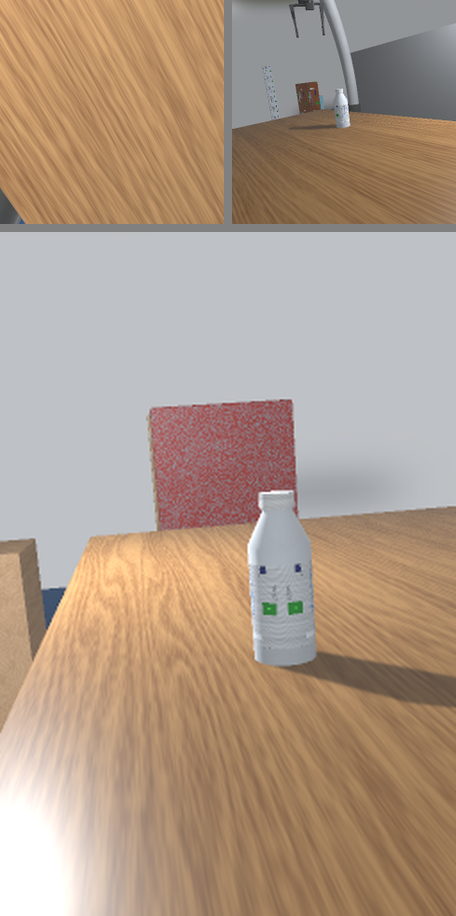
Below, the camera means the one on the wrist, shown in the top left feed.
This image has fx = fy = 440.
closer to viewer the spot at pixel [107, 216] vs the spot at pixel [68, 52] - the spot at pixel [68, 52]
the spot at pixel [223, 20] depth value - 43.8 centimeters
the spot at pixel [106, 73] z-depth - 46.5 centimeters
the spot at pixel [223, 20] ↔ the spot at pixel [106, 73] distance - 13.2 centimeters
